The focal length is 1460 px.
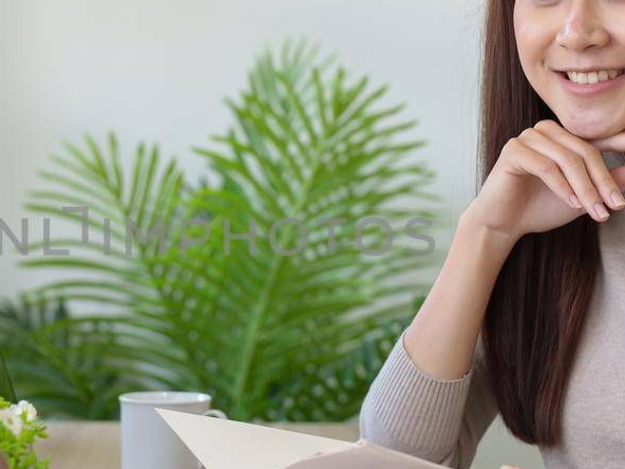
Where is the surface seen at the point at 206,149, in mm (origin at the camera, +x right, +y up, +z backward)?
(-225, 180, -3087)

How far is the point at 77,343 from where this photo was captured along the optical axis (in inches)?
116

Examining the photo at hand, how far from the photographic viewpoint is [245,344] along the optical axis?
2724mm

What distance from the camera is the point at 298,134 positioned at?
282 cm

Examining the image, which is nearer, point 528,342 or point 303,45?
point 528,342

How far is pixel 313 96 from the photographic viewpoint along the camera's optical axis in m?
3.07

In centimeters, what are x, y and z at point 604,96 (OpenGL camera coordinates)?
(26, 12, -133)

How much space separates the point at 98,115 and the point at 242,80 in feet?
1.03

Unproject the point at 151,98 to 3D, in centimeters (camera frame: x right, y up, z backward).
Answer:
(-34, 29, -309)

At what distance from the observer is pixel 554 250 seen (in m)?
1.40

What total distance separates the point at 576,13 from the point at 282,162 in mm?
1551

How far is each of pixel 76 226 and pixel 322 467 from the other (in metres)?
2.11

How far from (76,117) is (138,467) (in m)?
1.71

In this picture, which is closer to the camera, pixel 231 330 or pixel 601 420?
pixel 601 420

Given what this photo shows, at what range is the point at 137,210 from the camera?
116 inches

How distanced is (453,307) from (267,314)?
1.39 metres

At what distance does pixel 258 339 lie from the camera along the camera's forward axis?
2.73m

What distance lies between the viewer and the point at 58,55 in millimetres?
3074

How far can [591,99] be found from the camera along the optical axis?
1.34 metres

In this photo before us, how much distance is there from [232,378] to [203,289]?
177 mm
